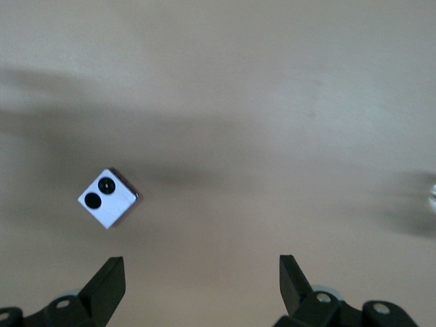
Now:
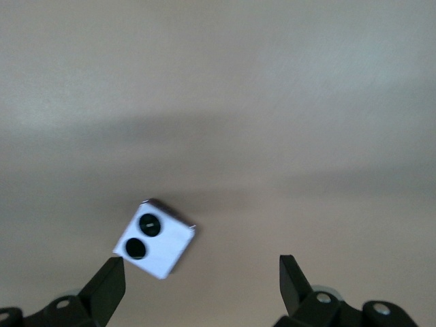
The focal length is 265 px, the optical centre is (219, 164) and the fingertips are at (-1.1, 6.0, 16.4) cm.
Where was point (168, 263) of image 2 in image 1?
[114, 217]
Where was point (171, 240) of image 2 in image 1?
[119, 200]
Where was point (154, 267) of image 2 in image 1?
[103, 218]
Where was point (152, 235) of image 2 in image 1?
[107, 193]
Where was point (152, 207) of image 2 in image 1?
[111, 173]
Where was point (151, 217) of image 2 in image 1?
[109, 180]
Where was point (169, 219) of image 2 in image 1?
[121, 185]
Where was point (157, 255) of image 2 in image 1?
[106, 209]
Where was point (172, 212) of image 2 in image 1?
[124, 181]
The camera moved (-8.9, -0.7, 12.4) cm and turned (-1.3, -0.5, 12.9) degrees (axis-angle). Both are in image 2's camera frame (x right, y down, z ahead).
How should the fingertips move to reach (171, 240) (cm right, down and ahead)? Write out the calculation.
In image 1: (119, 200)
Lens distortion: small
Without the rotation = (119, 200) rotated by (1.3, 0.5, -12.9) degrees = (132, 215)
Shift in x = 132 - 171 = -39 px
Pixels from centre = 132 - 219 = -87 px
Depth = (focal length * move right - pixels from centre * move ahead) / shift = (265 * (-8.9) - (-87) * 12.4) / (-39) = (-2358.5 - (-1078.8)) / (-39) = -1279.7 / (-39) = 32.8 cm
Right of the camera = (x - centre x) * depth / focal length = (171 - 219) * 32.8 / 265 = -5.9 cm
Down from the camera = (y - centre y) * depth / focal length = (240 - 164) * 32.8 / 265 = 9.4 cm
From the fingertips = (right, down, depth) - fingertips = (-5.9, 9.4, 32.8) - (-1.1, 6.0, 16.4) = (-4.8, 3.4, 16.4) cm
Is that point where the fingertips would close? no
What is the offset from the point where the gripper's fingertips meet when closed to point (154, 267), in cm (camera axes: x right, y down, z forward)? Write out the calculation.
In image 1: (103, 218)
Lens distortion: small
Without the rotation = (103, 218) rotated by (1.3, 0.5, -12.9) degrees = (120, 236)
Shift in x = 120 - 154 = -34 px
Pixels from centre = 120 - 219 = -99 px
Depth = (focal length * move right - pixels from centre * move ahead) / shift = (265 * (-8.9) - (-99) * 12.4) / (-34) = (-2358.5 - (-1227.6)) / (-34) = -1130.9 / (-34) = 33.3 cm
Right of the camera = (x - centre x) * depth / focal length = (154 - 219) * 33.3 / 265 = -8.2 cm
Down from the camera = (y - centre y) * depth / focal length = (267 - 164) * 33.3 / 265 = 12.9 cm
From the fingertips = (right, down, depth) - fingertips = (-8.2, 12.9, 33.3) - (-1.1, 6.0, 16.4) = (-7.1, 6.9, 16.9) cm
Is that point where the fingertips would close? no
